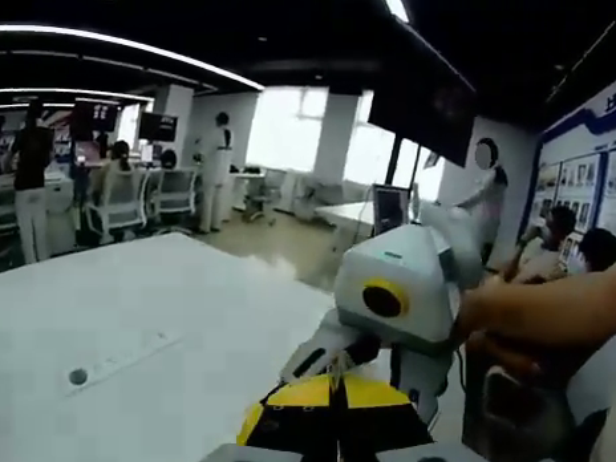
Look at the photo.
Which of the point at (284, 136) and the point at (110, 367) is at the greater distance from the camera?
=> The point at (284, 136)
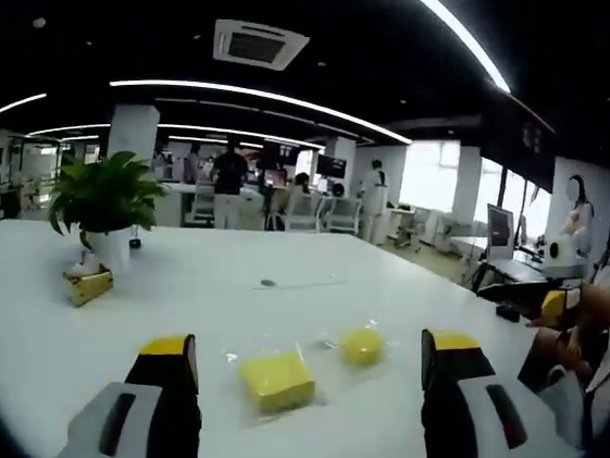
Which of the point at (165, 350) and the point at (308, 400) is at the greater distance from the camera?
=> The point at (308, 400)
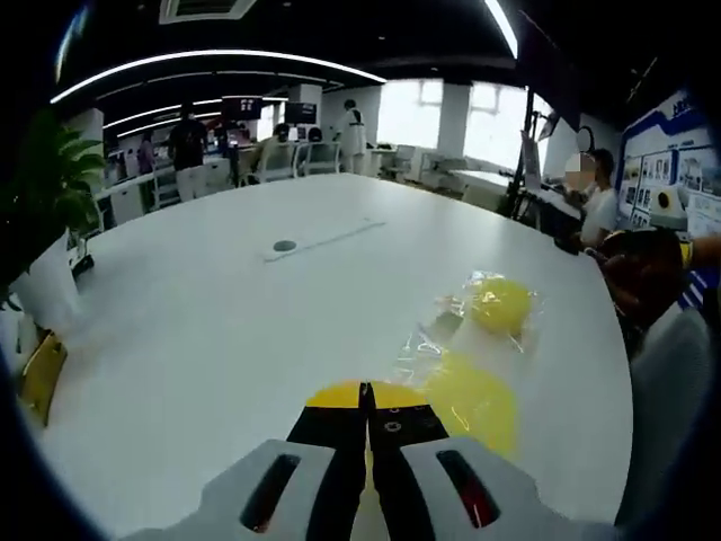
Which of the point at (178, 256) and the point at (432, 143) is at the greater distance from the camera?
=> The point at (432, 143)
